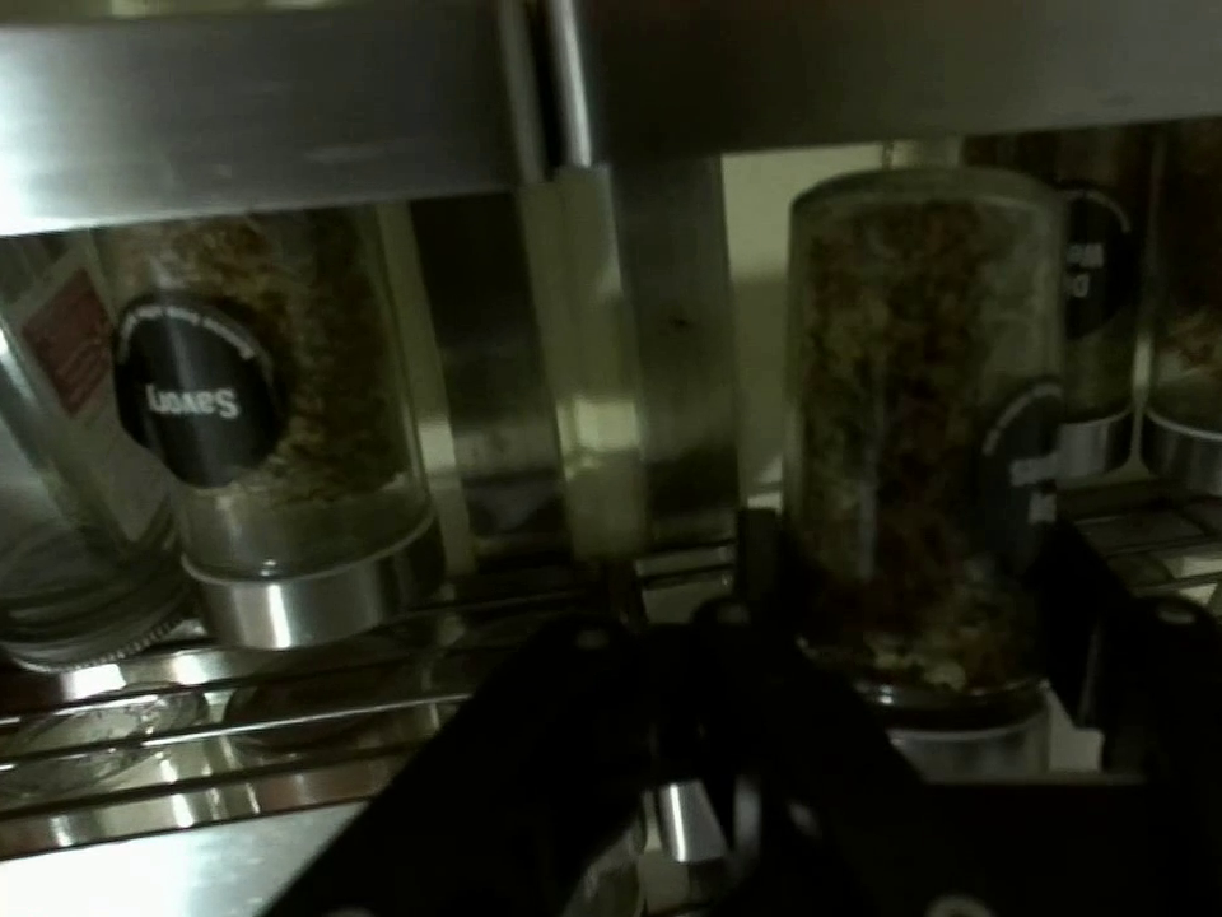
1. I'd like the distance from the camera to the silver-lidded spice jar at pixel x=927, y=333. Reply in plain English.
The silver-lidded spice jar at pixel x=927, y=333 lies at roughly 13.9 centimetres from the camera.
2. Determine the physical width of the silver-lidded spice jar at pixel x=927, y=333. Reply in plain English.
In reality, the silver-lidded spice jar at pixel x=927, y=333 is 4.1 centimetres wide.
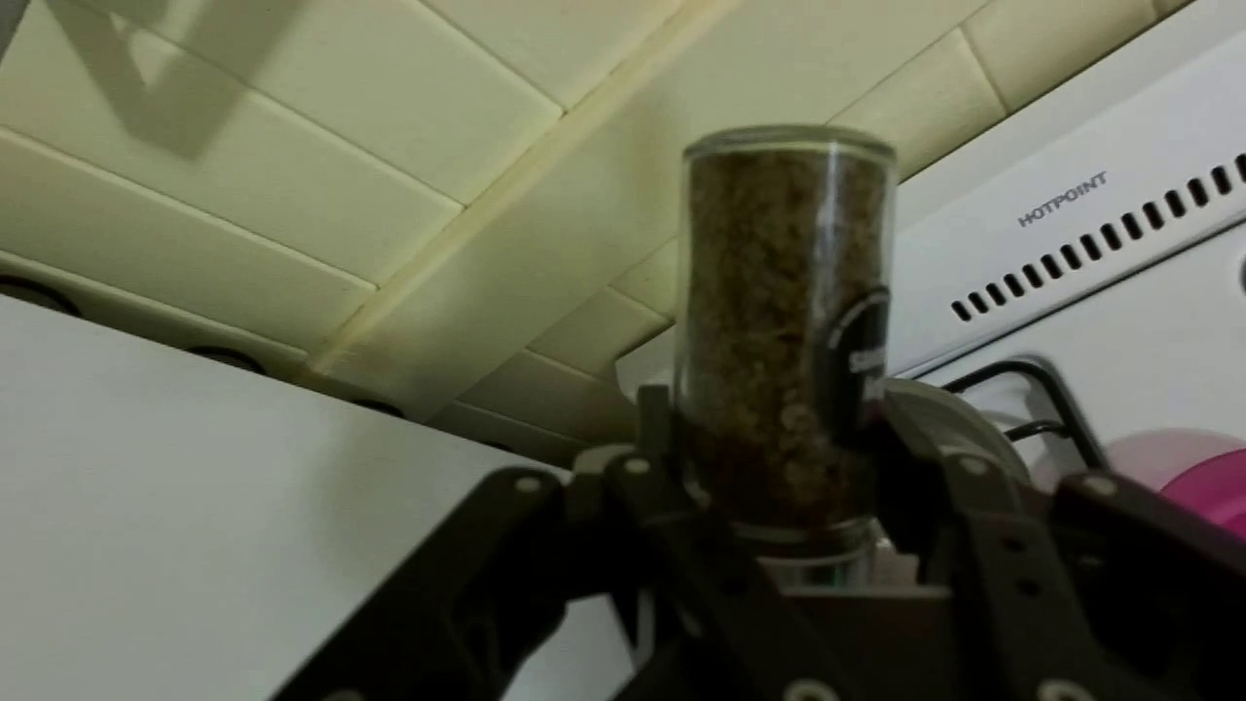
3. I'd like the distance from the camera to the Dill Weed jar at pixel x=789, y=186. Reply in plain English.
The Dill Weed jar at pixel x=789, y=186 lies at roughly 12.5 centimetres from the camera.
4. Determine the physical width of the Dill Weed jar at pixel x=789, y=186. Reply in plain English.
In reality, the Dill Weed jar at pixel x=789, y=186 is 3.9 centimetres wide.
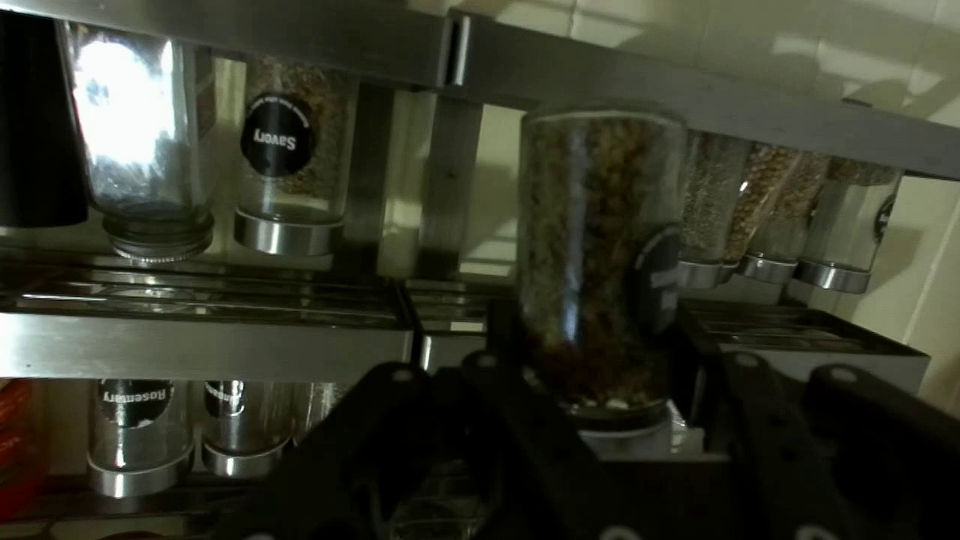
5. I'd like the distance from the camera to the dark label at pixel x=278, y=139. Reply in plain English.
The dark label at pixel x=278, y=139 lies at roughly 21.1 centimetres from the camera.
